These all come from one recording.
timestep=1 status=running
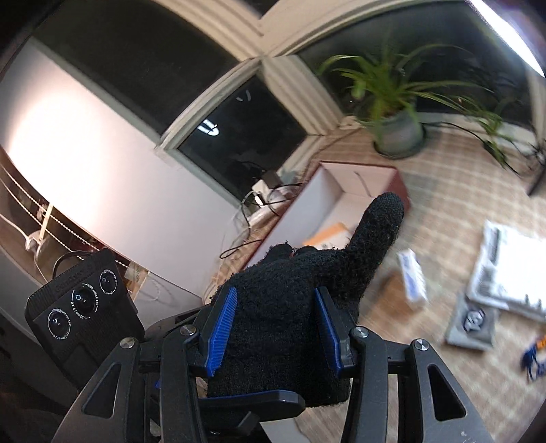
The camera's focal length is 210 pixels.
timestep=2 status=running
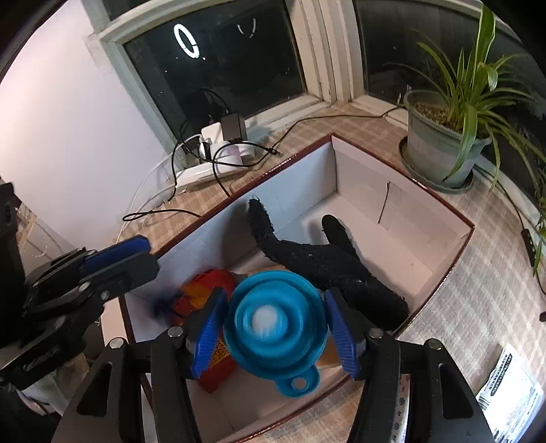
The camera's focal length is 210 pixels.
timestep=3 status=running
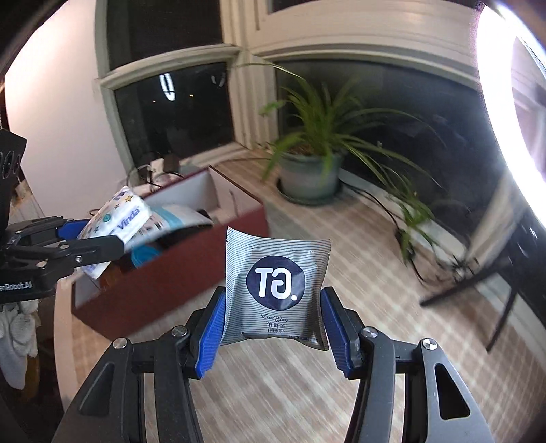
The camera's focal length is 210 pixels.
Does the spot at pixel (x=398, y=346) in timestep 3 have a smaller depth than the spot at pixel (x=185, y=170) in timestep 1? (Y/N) Y
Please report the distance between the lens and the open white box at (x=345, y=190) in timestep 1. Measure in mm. 464 millimetres
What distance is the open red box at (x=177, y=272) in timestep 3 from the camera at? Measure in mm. 246 millimetres
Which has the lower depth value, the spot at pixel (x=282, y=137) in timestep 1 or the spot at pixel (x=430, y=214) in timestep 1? The spot at pixel (x=430, y=214) in timestep 1
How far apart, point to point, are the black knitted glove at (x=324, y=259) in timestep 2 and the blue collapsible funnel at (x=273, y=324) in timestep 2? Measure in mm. 88 millimetres
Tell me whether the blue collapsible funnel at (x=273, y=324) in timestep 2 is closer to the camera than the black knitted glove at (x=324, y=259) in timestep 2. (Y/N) Y
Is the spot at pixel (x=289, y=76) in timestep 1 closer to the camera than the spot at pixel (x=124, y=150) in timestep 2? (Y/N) N
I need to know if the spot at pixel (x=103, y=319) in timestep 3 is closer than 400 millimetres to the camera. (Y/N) Y
